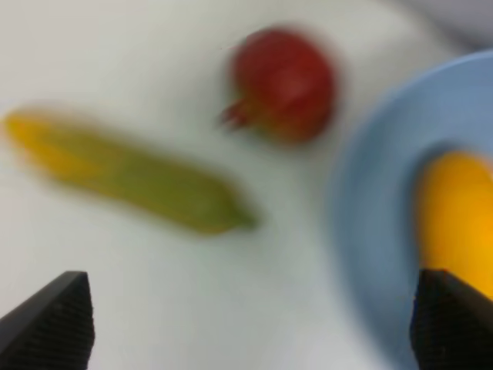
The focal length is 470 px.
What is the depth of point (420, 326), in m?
0.11
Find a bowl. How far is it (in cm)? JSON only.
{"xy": [444, 108], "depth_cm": 25.9}
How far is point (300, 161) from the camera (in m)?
0.32
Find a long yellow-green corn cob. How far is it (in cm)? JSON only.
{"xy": [86, 158], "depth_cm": 29.6}
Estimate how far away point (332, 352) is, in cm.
29.0
